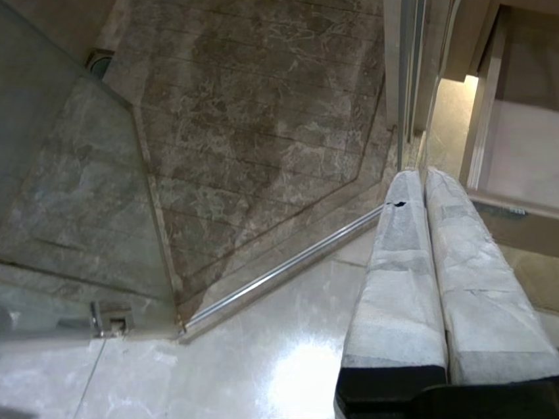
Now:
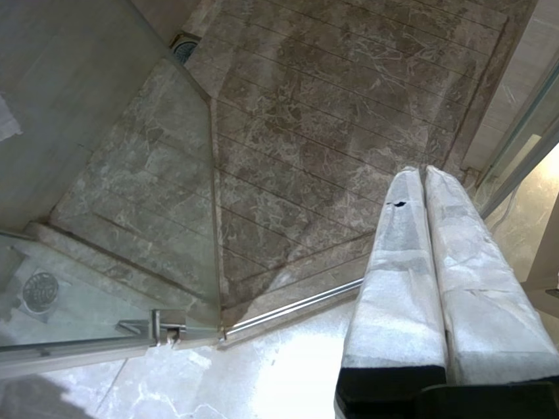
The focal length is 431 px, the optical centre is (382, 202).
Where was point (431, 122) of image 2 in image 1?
[352, 91]
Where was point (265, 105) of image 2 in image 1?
[189, 104]
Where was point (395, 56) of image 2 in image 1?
[308, 35]
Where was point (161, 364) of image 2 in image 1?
[127, 370]
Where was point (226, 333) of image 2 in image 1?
[185, 326]
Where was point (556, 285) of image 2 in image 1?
hidden
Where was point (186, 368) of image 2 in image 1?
[153, 369]
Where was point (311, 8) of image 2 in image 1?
[218, 4]
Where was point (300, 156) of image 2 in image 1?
[231, 146]
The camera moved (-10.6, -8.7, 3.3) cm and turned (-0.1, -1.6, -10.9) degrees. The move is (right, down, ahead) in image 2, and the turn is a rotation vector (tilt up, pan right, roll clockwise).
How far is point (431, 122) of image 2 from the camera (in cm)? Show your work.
Same point in image 1: (352, 91)
Lens distortion: small
Corrected for the turn = (352, 91) rotated by (0.1, 1.6, 10.9) degrees = (386, 88)
Disparity in x = 386 - 431 = -45 px
Pixels from centre = 386 - 382 = 4 px
Depth = (focal length · move right - pixels from centre · move ahead) / disparity = (431 · (-10.6) - 4 · 3.3) / (-45) = (-4568.6 - 13.2) / (-45) = -4581.8 / (-45) = 101.8 cm
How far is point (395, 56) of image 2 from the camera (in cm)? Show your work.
Same point in image 1: (308, 35)
Lens distortion: small
Corrected for the turn = (308, 35) rotated by (0.1, 1.6, 10.9) degrees = (353, 25)
Disparity in x = 353 - 395 = -42 px
Pixels from centre = 353 - 382 = -29 px
Depth = (focal length · move right - pixels from centre · move ahead) / disparity = (431 · (-10.6) - (-29) · 3.3) / (-42) = (-4568.6 - (-95.7)) / (-42) = -4472.9 / (-42) = 106.5 cm
